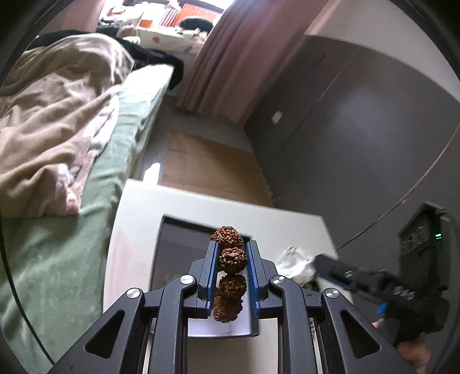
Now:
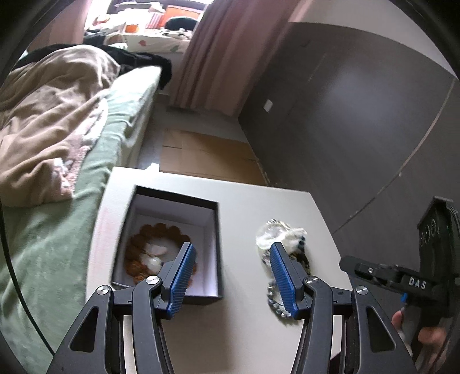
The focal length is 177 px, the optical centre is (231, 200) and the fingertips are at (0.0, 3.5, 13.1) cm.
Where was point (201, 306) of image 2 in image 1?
[223, 339]
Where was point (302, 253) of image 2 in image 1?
[314, 280]
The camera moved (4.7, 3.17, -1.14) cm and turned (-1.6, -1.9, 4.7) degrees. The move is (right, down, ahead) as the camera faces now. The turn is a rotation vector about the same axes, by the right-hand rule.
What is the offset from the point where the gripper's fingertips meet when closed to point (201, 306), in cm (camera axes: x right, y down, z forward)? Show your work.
Same point in image 1: (223, 339)
Lens distortion: too large to triangulate
Estimated depth ≈ 18.0 cm
Right of the camera ≈ -3.5 cm
Down from the camera ≈ 12.5 cm
Offset = (right, down, depth) - fingertips = (-3.5, 12.5, 18.0) - (0.0, 3.5, 13.1) = (-3.5, 9.0, 4.9) cm
Would the fingertips close on that exact spot? no
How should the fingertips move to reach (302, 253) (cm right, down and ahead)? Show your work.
Same point in image 1: (314, 280)
Lens distortion: too large to triangulate
Estimated depth ≈ 27.2 cm
Right of the camera ≈ 12.0 cm
Down from the camera ≈ 9.0 cm
Offset = (right, down, depth) - fingertips = (12.0, 9.0, 27.2) - (0.0, 3.5, 13.1) = (12.0, 5.5, 14.1) cm
Would the fingertips close on that exact spot? no
